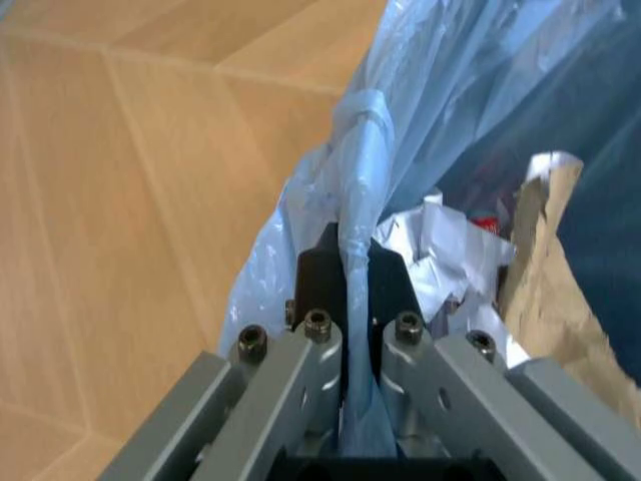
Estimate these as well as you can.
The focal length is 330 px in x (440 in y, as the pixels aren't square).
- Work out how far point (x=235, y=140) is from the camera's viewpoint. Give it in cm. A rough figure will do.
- Point (x=235, y=140) is at a depth of 47 cm.
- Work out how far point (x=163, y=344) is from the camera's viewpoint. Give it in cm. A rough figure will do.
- Point (x=163, y=344) is at a depth of 38 cm.
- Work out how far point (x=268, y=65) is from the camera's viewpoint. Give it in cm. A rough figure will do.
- Point (x=268, y=65) is at a depth of 51 cm.
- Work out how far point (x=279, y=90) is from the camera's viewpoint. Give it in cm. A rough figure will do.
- Point (x=279, y=90) is at a depth of 49 cm.
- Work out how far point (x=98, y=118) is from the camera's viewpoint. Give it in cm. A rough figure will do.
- Point (x=98, y=118) is at a depth of 50 cm.
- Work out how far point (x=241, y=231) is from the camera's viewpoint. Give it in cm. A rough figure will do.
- Point (x=241, y=231) is at a depth of 42 cm.
